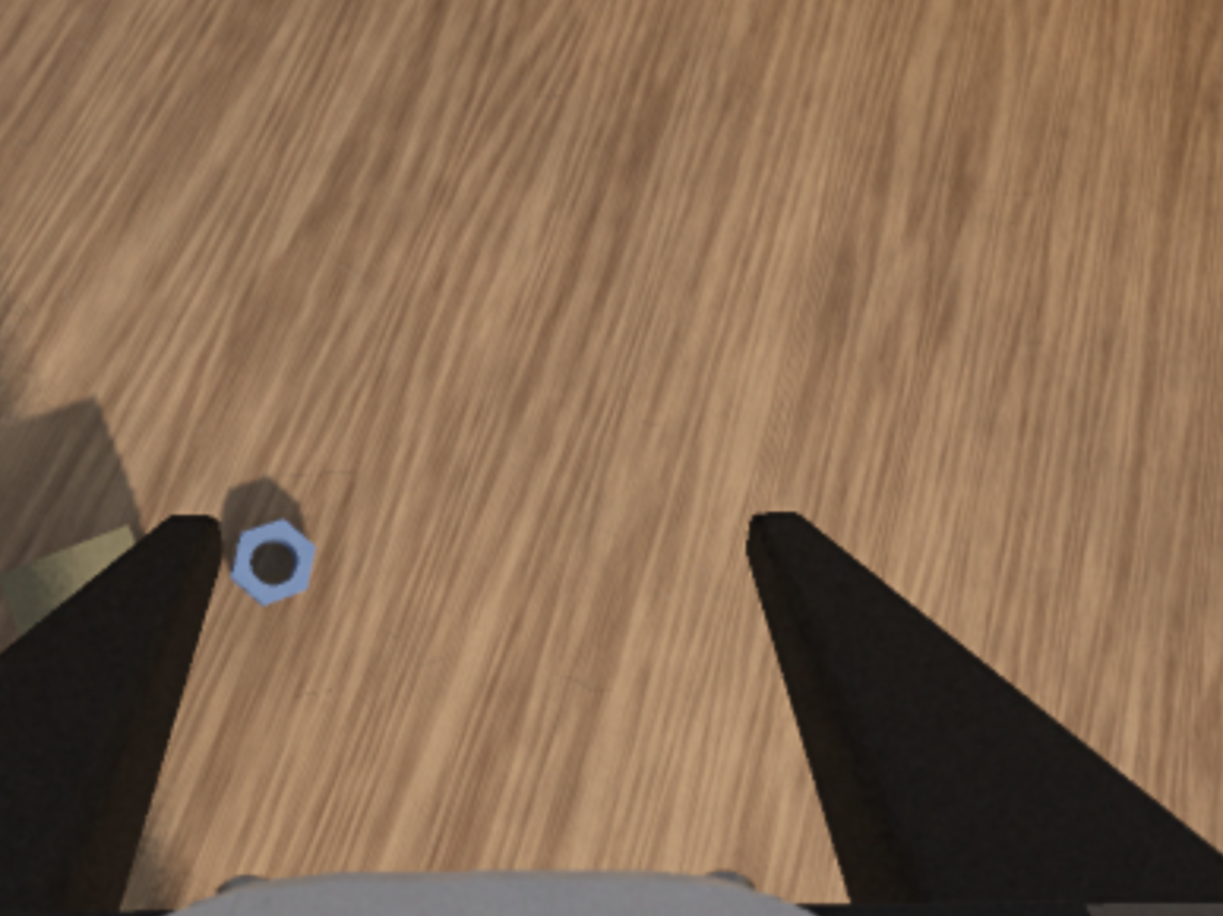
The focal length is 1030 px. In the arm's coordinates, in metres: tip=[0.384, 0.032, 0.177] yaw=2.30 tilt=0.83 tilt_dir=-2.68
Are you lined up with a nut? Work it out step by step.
Nut: pixel (292, 544)
Spot straight below the gripper: (293, 600)
Offset right in the image ~ -0.002 m
Offset up in the image ~ 0.018 m
Image right, in the arm's axes = (cos(yaw), sin(yaw)) = (cos(2.30), sin(2.30)) = (-0.666, 0.746)
Image up, in the arm's axes = (-sin(yaw), cos(yaw)) = (-0.746, -0.666)
Move = offset right * image right + offset up * image up = -0.002 * (-0.666, 0.746) + 0.018 * (-0.746, -0.666) = (-0.012, -0.013) m
Target = tip + move = (0.384, 0.032) + (-0.012, -0.013) = (0.372, 0.019) m
Distance to move = sqrt((-0.012)**2 + (-0.013)**2) = 0.018 m
Lined up (within 0.02 m)? 0.018 < 0.02, so yes
